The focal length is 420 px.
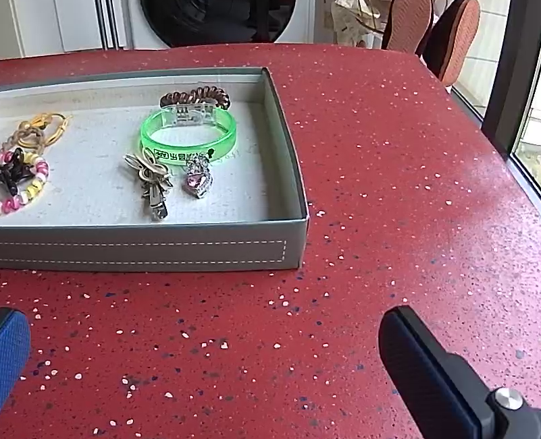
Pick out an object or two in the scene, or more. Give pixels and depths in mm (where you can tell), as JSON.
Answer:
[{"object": "pink gem charm", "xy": [198, 174], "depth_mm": 268}, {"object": "green bangle", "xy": [191, 137]}, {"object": "grey tray", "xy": [86, 252], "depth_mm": 205}, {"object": "gold key ring", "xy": [39, 127]}, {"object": "brown coil tie", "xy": [194, 98]}]

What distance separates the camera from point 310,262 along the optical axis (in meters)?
0.235

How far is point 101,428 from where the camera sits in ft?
0.501

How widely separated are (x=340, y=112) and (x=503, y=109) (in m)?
0.829

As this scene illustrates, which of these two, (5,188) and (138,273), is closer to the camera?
(138,273)

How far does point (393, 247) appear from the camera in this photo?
0.807 feet

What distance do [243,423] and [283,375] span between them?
0.029 m

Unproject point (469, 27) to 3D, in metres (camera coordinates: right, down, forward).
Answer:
(0.491, -0.436, 0.828)

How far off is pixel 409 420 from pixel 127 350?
0.445 feet

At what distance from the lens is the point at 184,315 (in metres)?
0.203

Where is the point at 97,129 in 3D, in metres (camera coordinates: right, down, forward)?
(-0.146, -0.076, 0.326)

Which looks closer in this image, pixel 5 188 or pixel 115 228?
pixel 115 228

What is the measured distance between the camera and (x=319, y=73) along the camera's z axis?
0.441 metres

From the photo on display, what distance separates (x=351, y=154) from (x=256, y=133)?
0.078 metres

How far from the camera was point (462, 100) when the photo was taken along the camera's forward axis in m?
1.290

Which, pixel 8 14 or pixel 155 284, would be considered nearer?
pixel 155 284

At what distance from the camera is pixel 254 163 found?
11.69 inches

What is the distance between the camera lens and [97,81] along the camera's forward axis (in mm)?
344
